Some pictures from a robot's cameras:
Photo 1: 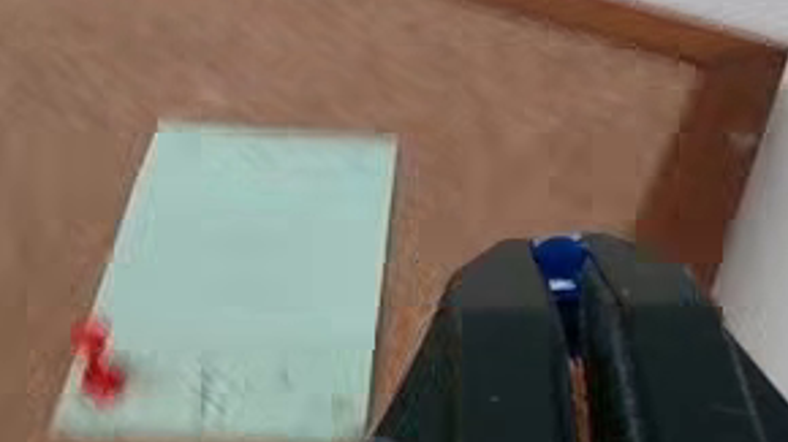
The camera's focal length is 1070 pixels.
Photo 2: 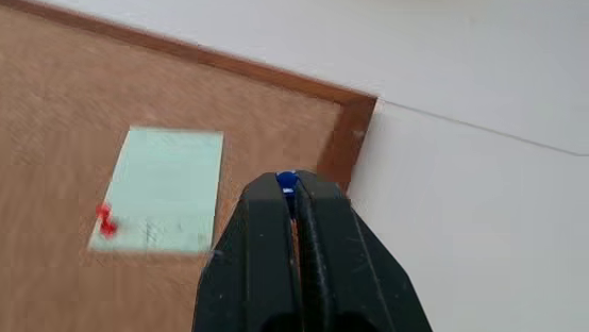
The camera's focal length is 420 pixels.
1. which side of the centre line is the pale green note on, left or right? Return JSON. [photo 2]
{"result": "left"}
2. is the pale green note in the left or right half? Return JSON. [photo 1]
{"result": "left"}
